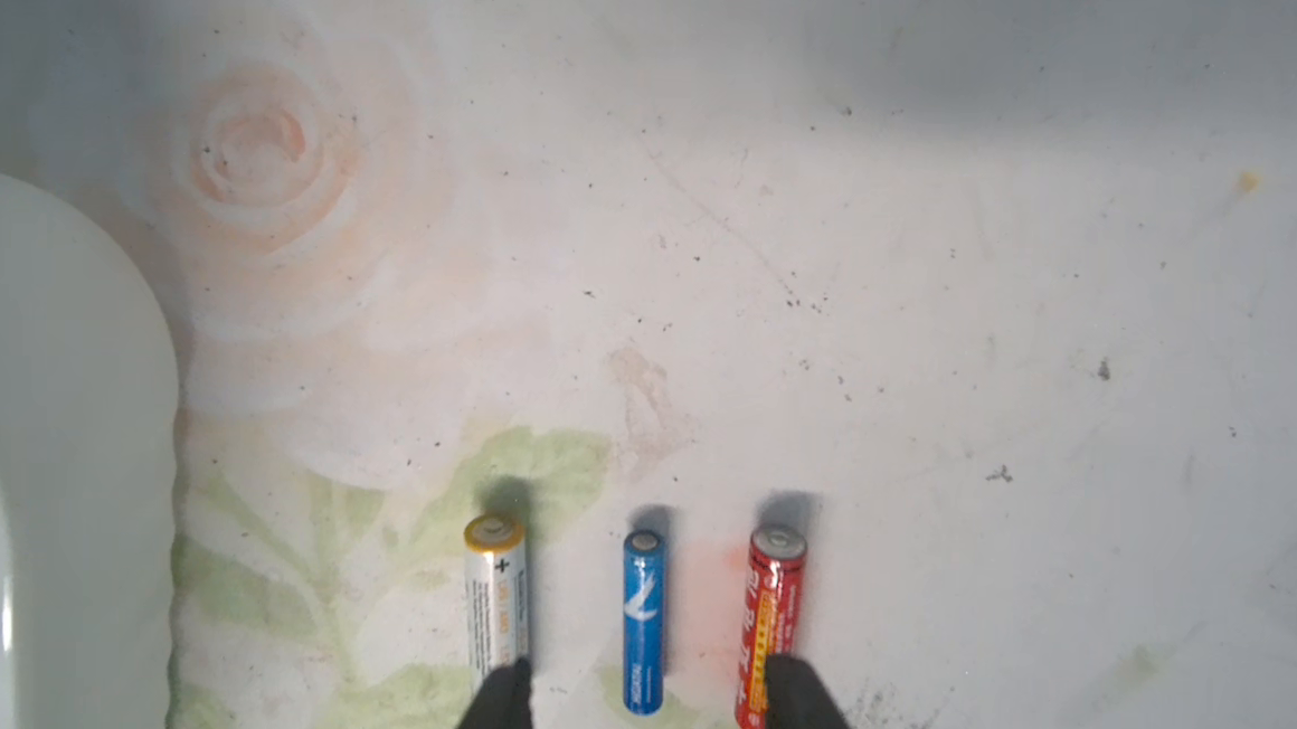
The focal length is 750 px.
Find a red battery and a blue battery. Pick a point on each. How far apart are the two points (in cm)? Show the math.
Red battery: at (779, 549), depth ≈ 17.8 cm
Blue battery: at (645, 549), depth ≈ 18.0 cm
Offset across the image ≈ 3.2 cm
Depth offset = 18.0 - 17.8 = 0.2 cm
Straight-line distance = √(offset across the image² + depth offset²) = √(3.2² + 0.2²) = 3.2 cm
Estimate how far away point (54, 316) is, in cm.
13.7
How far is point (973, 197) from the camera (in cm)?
16.5
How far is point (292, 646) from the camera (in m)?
0.198
